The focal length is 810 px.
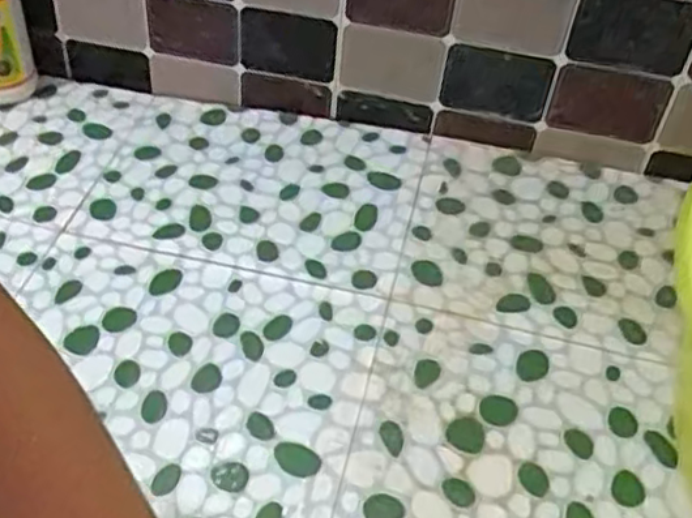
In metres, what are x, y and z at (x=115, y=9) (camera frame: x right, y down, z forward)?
(-0.240, -0.261, 0.817)

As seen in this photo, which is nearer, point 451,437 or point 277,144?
point 451,437

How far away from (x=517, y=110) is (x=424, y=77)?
0.095 m

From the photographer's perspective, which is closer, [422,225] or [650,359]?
[650,359]

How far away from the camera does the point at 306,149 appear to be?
815 mm

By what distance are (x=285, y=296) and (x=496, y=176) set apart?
247 millimetres

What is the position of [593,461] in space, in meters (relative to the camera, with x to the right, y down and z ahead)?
(0.171, 0.140, 0.599)

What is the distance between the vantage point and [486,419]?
614 mm

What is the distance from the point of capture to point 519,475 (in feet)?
1.929

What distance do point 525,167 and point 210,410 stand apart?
1.280 ft

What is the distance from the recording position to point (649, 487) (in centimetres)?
58.9

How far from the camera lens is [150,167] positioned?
0.788 meters

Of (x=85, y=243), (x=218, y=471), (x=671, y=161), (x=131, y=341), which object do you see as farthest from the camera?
(x=671, y=161)

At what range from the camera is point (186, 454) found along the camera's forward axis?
1.912 feet

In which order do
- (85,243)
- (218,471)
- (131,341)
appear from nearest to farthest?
1. (218,471)
2. (131,341)
3. (85,243)

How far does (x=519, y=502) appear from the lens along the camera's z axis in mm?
572

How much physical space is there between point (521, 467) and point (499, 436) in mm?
26

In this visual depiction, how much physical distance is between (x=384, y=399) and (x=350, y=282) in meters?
0.119

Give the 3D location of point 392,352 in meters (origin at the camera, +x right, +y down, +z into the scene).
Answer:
(0.035, 0.073, 0.650)

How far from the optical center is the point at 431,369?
2.104ft

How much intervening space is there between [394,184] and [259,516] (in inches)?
13.91

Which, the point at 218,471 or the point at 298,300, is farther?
the point at 298,300

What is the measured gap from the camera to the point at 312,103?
2.748 ft
